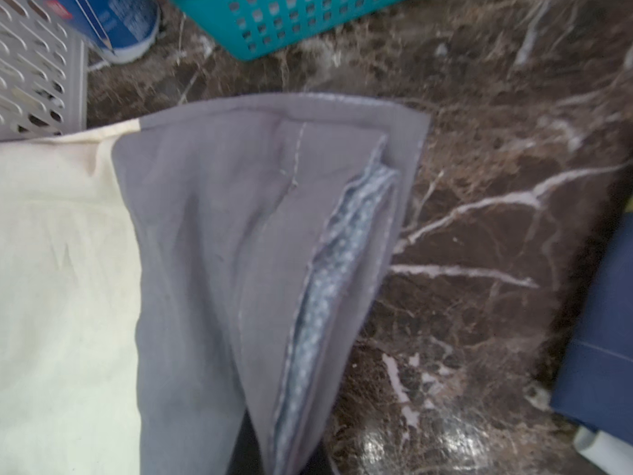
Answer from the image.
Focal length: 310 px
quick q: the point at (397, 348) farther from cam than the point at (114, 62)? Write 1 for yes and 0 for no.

0

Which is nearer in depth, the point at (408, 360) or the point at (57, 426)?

point at (57, 426)

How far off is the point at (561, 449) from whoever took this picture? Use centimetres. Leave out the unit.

18.3

